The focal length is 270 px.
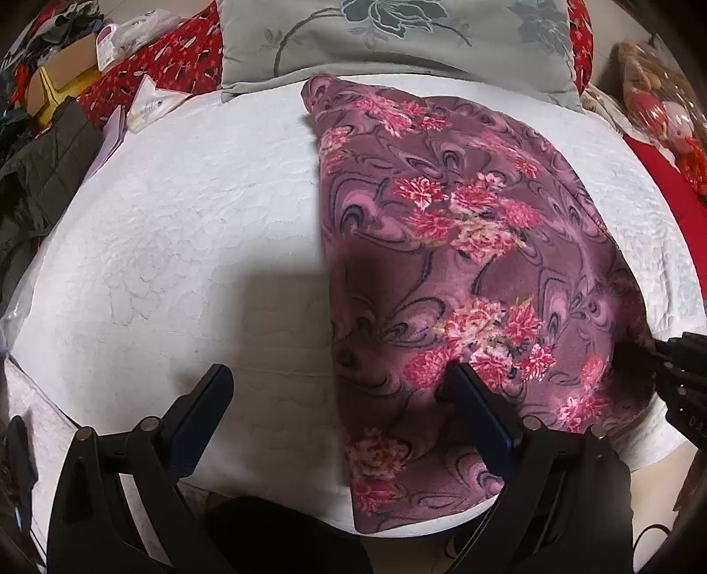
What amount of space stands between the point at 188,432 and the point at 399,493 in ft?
0.29

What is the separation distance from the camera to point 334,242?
4.96 inches

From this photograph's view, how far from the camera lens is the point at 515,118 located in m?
0.23

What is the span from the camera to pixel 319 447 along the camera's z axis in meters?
0.12

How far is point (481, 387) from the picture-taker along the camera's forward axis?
3.28 inches

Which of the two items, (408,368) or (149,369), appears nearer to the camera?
(408,368)

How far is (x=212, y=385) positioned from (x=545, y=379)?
144mm

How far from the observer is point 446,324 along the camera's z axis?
105 mm

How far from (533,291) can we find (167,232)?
249 millimetres

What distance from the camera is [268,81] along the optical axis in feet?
1.03

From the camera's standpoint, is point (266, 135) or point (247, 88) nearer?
point (266, 135)

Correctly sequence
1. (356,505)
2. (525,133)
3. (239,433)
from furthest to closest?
(525,133), (239,433), (356,505)

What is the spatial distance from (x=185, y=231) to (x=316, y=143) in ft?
0.45

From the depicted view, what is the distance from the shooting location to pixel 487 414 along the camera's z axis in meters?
0.07

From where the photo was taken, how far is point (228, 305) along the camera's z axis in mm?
154

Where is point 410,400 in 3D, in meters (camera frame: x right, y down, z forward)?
(0.027, 0.045, 0.101)

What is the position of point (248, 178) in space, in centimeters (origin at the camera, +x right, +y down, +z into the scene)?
(-8.0, -9.4, 20.8)

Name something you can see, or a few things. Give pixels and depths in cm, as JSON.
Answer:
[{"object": "floral purple cloth", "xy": [464, 247], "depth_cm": 11.3}]
